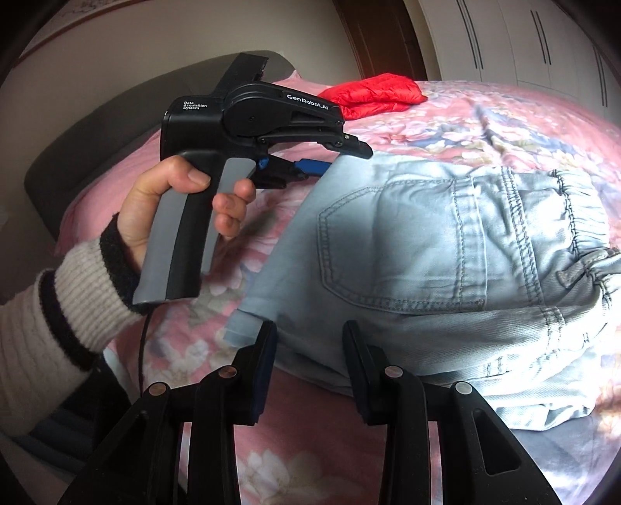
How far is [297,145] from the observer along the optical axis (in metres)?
0.439

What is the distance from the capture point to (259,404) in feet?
0.229

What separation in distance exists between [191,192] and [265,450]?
0.147 m

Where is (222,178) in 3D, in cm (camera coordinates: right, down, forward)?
(-5.6, -5.7, 14.0)

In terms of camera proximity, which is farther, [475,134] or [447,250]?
[475,134]

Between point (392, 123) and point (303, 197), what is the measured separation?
28.8cm

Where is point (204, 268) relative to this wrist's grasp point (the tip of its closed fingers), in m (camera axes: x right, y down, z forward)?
(-0.064, -0.035, 0.004)

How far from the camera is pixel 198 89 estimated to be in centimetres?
82.4

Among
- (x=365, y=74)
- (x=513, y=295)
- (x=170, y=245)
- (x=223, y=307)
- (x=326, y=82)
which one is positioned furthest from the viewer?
(x=365, y=74)

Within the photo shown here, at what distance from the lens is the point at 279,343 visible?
0.426ft

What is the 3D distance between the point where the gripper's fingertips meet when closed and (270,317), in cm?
2.6

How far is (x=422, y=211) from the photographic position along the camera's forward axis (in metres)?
0.142

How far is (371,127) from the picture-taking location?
395 millimetres

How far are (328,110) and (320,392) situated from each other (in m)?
0.175

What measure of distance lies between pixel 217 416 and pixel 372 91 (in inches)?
23.32

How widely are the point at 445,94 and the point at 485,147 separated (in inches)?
15.61

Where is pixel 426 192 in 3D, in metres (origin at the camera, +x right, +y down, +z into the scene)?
(0.083, -0.053, 0.150)

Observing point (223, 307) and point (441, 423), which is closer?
point (441, 423)

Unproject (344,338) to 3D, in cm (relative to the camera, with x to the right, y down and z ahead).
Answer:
(1.6, 3.3, 10.6)

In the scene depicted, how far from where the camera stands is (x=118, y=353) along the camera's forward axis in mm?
164

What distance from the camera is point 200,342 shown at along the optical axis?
0.513 feet

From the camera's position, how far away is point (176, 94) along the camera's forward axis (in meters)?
0.751

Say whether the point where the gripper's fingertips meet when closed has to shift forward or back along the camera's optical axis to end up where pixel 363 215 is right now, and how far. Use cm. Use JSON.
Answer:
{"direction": "forward", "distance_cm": 3.0}

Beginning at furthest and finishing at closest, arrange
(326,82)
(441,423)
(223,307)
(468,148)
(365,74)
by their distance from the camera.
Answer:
(365,74) → (326,82) → (468,148) → (223,307) → (441,423)

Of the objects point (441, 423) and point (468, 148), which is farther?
point (468, 148)

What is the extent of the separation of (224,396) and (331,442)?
0.187 ft

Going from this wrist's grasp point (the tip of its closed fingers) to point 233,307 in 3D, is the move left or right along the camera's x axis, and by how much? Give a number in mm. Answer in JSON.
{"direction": "left", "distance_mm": 59}
